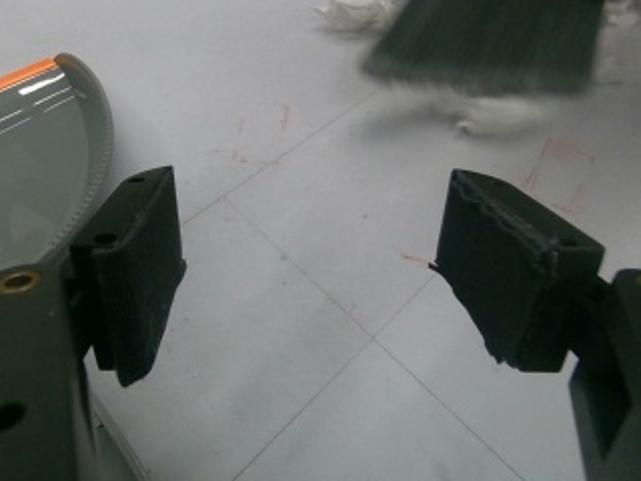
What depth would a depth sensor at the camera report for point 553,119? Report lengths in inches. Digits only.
9.9
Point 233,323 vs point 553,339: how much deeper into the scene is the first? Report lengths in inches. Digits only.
3.4
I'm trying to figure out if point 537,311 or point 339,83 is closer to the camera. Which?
point 537,311
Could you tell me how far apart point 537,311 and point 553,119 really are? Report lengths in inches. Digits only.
8.2
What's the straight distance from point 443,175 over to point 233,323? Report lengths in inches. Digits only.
5.0
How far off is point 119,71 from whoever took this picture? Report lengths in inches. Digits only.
9.4
